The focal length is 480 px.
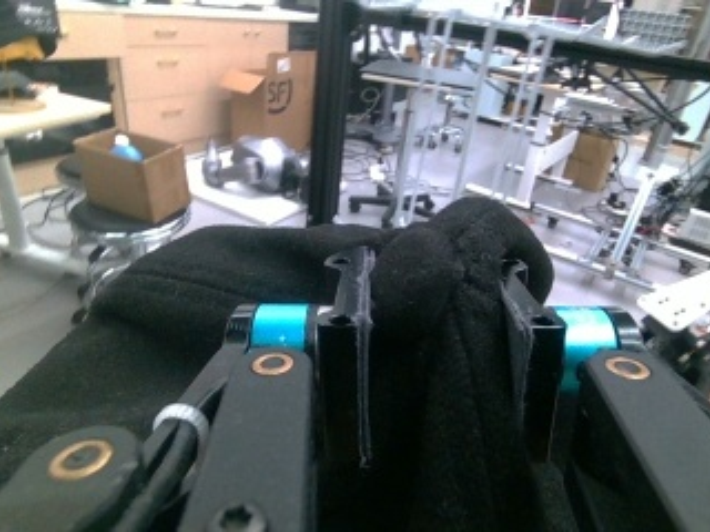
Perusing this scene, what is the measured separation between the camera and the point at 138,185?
126.9 cm

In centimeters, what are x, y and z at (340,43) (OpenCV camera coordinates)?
(-4.1, -65.4, 141.1)

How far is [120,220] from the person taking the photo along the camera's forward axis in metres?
1.324

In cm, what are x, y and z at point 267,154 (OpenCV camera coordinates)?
(-44.3, -57.1, 247.7)

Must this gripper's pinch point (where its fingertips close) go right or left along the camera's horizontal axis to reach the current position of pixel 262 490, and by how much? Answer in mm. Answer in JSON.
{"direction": "left", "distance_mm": 24}

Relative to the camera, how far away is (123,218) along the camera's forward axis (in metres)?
1.331

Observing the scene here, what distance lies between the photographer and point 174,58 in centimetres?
270.5

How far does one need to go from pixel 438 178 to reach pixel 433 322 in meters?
3.253

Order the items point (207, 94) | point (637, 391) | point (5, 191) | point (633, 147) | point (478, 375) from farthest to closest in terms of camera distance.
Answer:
point (633, 147), point (207, 94), point (5, 191), point (478, 375), point (637, 391)

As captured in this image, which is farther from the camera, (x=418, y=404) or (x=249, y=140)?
(x=249, y=140)

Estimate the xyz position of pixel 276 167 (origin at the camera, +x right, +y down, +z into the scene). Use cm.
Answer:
(-39.8, -50.3, 247.7)

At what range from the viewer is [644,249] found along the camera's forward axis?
2.413 meters

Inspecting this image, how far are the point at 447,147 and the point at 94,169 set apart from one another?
9.951 feet

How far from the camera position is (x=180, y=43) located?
8.872 feet

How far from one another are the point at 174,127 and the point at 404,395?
3.074 metres

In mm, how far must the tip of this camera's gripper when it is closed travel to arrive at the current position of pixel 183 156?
1362

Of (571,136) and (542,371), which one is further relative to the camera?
(571,136)

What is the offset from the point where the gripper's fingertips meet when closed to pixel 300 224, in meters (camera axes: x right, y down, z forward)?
(-0.264, -0.198, 2.143)

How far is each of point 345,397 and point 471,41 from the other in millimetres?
1294

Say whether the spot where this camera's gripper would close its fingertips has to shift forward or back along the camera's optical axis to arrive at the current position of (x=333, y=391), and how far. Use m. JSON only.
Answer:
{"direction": "back", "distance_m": 0.033}

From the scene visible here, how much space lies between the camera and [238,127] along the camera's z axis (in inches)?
120.42

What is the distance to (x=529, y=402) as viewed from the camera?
8.0cm

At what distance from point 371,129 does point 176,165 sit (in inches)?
102.58

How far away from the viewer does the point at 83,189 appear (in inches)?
58.81

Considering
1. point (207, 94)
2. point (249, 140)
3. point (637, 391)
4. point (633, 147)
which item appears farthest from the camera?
point (633, 147)

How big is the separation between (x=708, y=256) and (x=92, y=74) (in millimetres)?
3420

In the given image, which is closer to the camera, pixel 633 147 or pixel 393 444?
pixel 393 444
